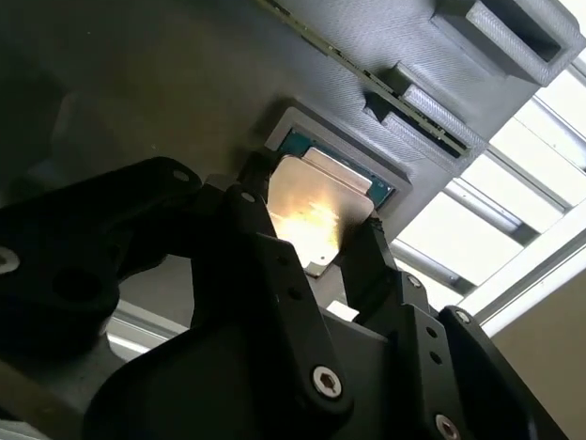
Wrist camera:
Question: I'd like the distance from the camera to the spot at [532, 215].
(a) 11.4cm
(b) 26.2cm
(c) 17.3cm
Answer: (c)

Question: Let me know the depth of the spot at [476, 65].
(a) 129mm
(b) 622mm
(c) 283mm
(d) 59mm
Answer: (a)

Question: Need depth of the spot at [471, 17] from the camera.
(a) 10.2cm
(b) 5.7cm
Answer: (a)

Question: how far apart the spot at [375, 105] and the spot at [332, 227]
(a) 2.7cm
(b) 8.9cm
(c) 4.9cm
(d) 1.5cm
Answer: (c)

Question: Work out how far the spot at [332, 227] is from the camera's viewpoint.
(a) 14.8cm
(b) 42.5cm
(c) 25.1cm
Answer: (a)

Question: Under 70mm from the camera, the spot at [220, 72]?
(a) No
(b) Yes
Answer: (a)

